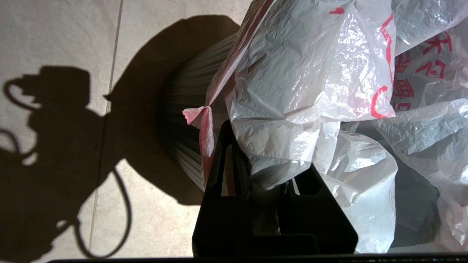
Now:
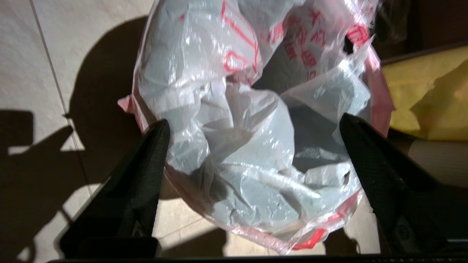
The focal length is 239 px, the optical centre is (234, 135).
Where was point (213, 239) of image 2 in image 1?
out of view
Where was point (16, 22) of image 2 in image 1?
out of view
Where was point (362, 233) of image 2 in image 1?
out of view
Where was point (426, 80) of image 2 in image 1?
out of view
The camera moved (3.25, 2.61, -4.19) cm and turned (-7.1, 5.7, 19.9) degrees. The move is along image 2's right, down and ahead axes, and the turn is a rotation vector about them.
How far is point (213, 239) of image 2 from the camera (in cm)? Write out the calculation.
Match in image 1: out of view, so can't triangulate
Depth ≈ 51.0 cm
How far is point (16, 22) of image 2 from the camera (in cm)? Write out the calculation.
Match in image 1: out of view, so can't triangulate
Depth ≈ 32.0 cm
